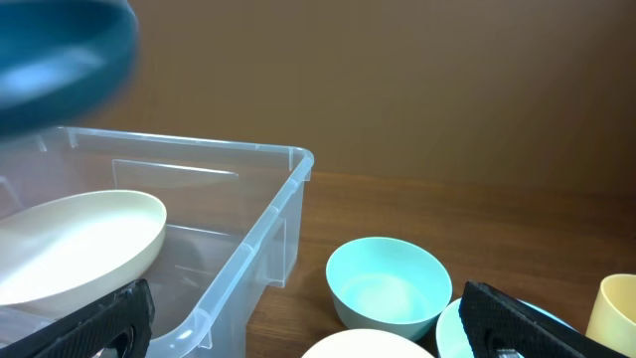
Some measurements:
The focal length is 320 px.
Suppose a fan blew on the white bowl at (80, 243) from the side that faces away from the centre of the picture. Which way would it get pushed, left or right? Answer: right
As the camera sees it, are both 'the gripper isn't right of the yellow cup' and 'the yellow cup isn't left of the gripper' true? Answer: yes
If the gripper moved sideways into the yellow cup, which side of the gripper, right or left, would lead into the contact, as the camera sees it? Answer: right
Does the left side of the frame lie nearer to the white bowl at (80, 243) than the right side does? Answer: yes
